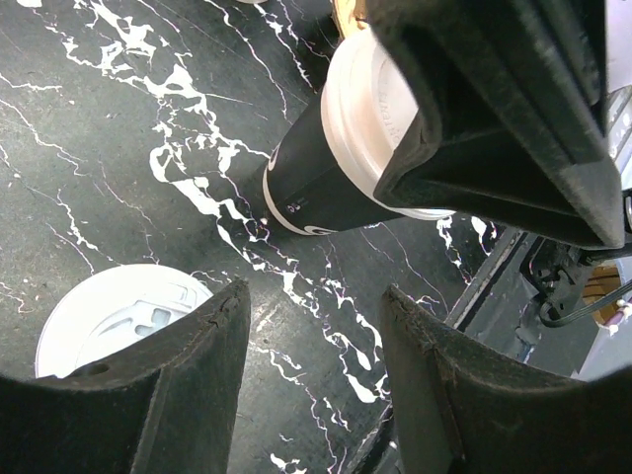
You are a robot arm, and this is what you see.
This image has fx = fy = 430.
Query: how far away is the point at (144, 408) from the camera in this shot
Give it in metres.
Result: Roughly 0.060 m.
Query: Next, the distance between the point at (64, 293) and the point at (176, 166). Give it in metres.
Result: It's about 0.088 m.
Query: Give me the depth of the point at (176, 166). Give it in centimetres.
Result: About 24.4 cm.
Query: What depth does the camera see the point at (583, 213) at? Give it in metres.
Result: About 0.093 m.
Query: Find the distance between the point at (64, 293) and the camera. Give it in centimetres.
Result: The depth is 20.3 cm.
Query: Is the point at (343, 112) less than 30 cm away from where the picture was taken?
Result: Yes.
